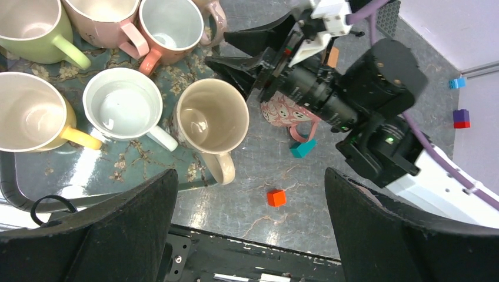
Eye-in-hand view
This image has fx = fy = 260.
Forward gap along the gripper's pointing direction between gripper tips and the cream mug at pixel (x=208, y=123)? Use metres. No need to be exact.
Something like 0.22 metres.
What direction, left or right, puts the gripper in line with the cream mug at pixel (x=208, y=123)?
From what I can see, left.
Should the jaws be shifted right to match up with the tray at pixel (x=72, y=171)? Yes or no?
No
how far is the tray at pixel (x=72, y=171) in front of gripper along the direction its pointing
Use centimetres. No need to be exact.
11 centimetres more.
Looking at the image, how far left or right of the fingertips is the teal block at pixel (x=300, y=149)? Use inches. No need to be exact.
That's 4 inches to the right.
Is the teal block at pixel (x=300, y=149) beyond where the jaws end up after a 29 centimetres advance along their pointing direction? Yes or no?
No
